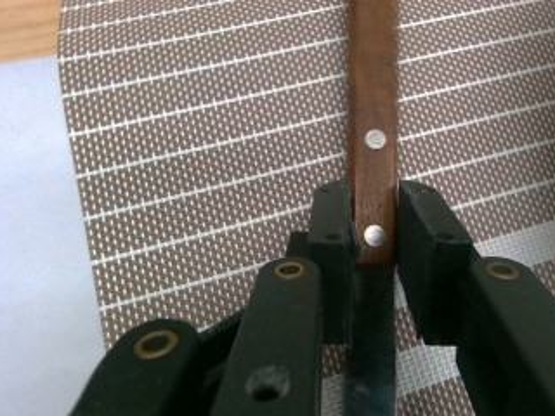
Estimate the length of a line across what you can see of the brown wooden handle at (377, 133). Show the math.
True size ≈ 1.3 cm
Edge pixels: (349, 133), (396, 133)
Size in pixels = 396 − 349 = 47 px
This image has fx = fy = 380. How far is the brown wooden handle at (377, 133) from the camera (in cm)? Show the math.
Depth = focal length × true size ÷ size in pixels = 380 × 1.3 ÷ 47 = 10.5 cm
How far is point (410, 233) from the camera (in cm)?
8.9
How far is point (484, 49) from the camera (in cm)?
13.3
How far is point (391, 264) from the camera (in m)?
0.097
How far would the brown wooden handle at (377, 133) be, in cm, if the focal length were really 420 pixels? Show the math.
Depth = focal length × true size ÷ size in pixels = 420 × 1.3 ÷ 47 = 11.6 cm
